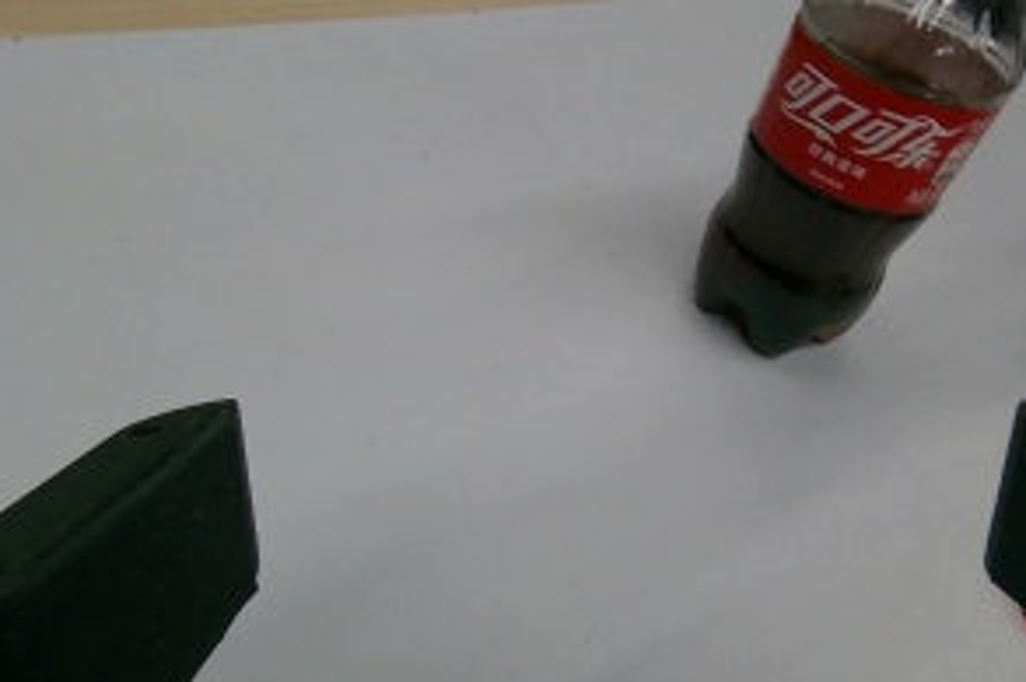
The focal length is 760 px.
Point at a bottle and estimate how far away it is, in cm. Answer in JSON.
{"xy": [898, 75], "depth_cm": 18.8}
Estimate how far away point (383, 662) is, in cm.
16.7
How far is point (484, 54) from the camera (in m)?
0.348
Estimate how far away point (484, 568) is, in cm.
18.7
